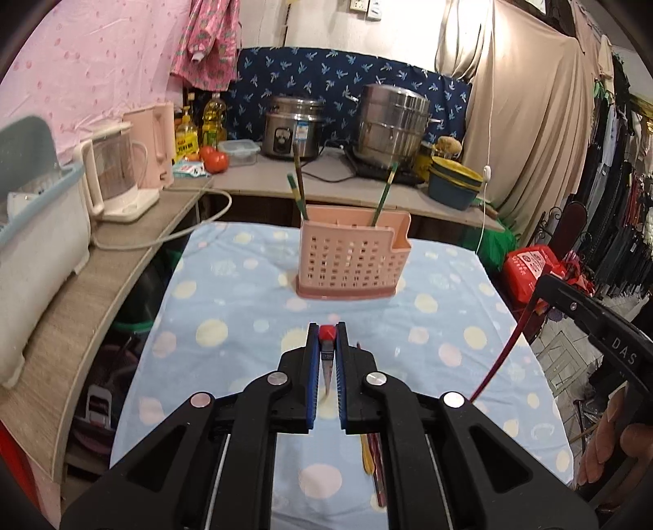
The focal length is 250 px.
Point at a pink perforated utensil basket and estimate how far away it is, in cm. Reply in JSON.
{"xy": [347, 258], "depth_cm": 39.3}
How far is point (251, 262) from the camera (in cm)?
48.7
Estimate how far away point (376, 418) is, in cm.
6.5
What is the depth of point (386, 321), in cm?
41.2
